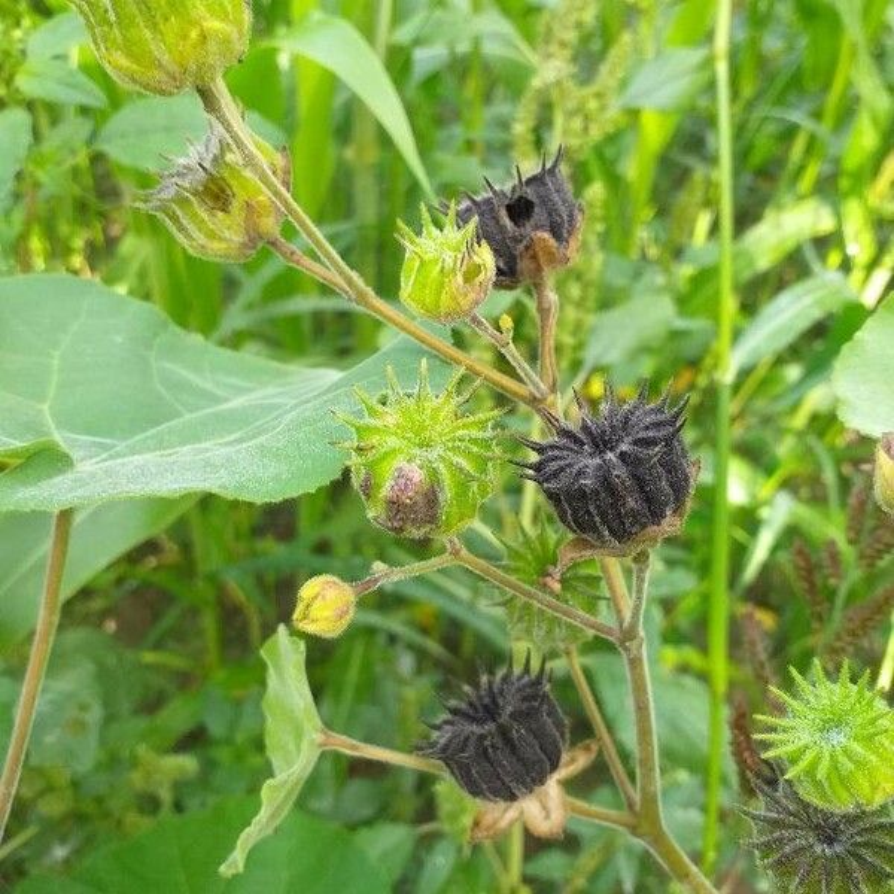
how far is it the spiky seed pod at pixel (422, 459) to the black seed capsule at pixel (616, 468)
(A) 3.9 cm (B) 2.5 cm
(B) 2.5 cm
how far is it the small yellow bud at pixel (325, 607) to the drooping leaf at pixel (280, 741)
(A) 1.3 cm (B) 6.0 cm (C) 2.8 cm
(B) 6.0 cm
how far is it the spot at (145, 29) to the spot at (52, 707)
(A) 18.4 cm (B) 29.5 cm
(A) 18.4 cm
how far is it the spot at (23, 295) to the spot at (69, 142)
(A) 16.5 cm (B) 9.5 cm (C) 5.5 cm
(C) 5.5 cm
Find the distance between the drooping leaf at pixel (280, 741) and the camera.
(A) 61.8 cm (B) 30.2 cm (C) 14.8 cm (D) 7.2 cm
(B) 30.2 cm
What distance is the black seed capsule at pixel (616, 468) from the camera at?
(A) 14.8 cm (B) 23.8 cm
(B) 23.8 cm
Could you estimate how far the spiky seed pod at pixel (422, 459) is from the camera?
(A) 24.3 cm (B) 5.5 cm (C) 11.5 cm (D) 51.1 cm
(A) 24.3 cm
